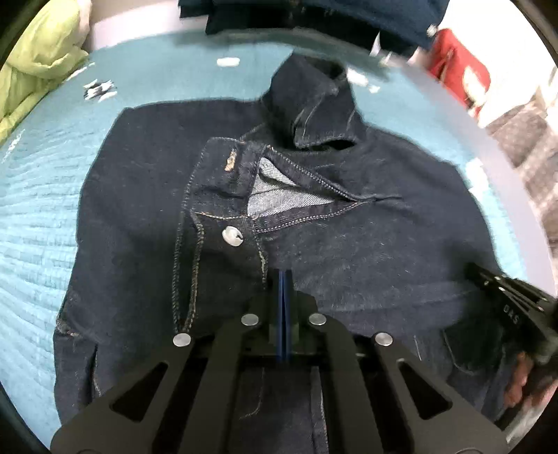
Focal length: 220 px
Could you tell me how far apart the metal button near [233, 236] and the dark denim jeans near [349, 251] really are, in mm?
Roughly 87 mm.

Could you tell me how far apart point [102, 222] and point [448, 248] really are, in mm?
Roughly 332 mm.

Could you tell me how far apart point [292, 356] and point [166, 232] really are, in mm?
Roughly 116 mm.

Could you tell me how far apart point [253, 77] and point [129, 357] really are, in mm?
Roughly 378 mm.

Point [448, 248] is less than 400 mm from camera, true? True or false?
True.

